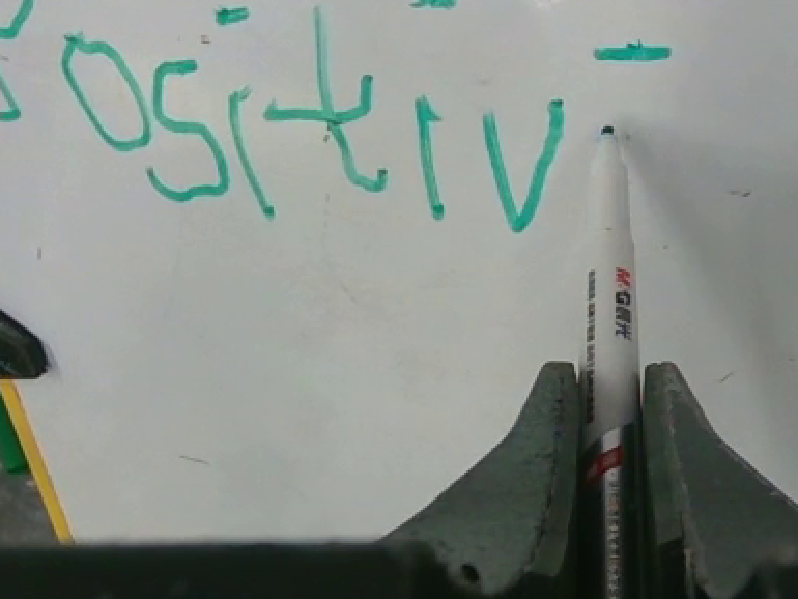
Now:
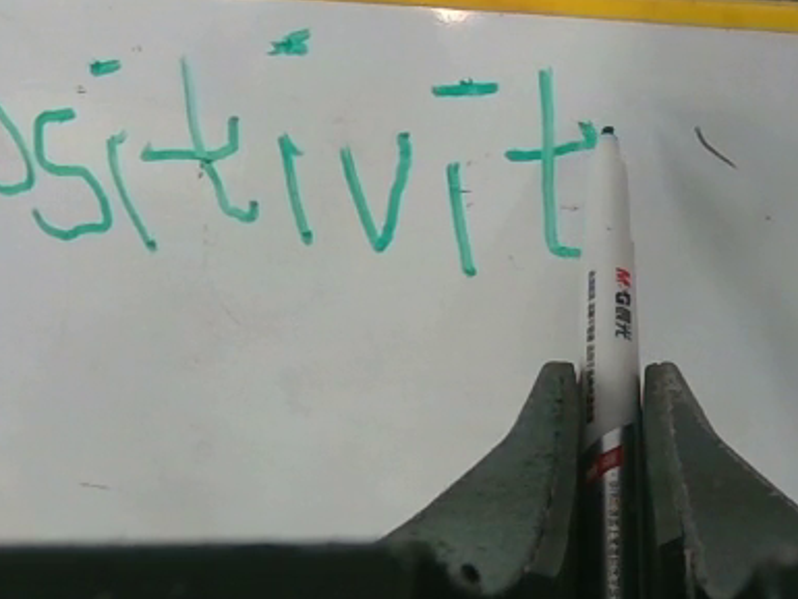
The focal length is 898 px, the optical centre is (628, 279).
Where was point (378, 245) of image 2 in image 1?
[516, 224]
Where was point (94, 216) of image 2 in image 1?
[210, 178]
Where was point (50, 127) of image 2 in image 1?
[170, 79]
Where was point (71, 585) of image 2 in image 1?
on the gripper
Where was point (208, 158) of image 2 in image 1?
[336, 120]
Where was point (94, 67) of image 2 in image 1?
[220, 15]
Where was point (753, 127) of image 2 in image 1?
out of view
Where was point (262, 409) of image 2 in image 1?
[375, 394]
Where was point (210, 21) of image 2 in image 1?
out of view
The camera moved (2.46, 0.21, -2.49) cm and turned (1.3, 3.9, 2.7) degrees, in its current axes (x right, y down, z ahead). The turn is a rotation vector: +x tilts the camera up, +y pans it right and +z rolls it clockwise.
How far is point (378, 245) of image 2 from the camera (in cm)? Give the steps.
In image 1: (516, 224)
Lens distortion: small
Corrected for the turn = (516, 224) rotated by (-1.3, -3.9, -2.7) degrees = (451, 251)
Shift in x = 451 − 378 = 73 px
Pixels from centre = 451 − 628 = -177 px
Depth = (focal length × move right − pixels from centre × move ahead) ÷ shift = (898 × 2.46 − (-177) × (-2.49)) ÷ 73 = (2209.08 − 440.73) ÷ 73 = 1768.35 ÷ 73 = 24.2 cm
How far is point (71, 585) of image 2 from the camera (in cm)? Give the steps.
In image 1: it moves with the camera, so can't triangulate
Depth by eye ≈ 3.4 cm
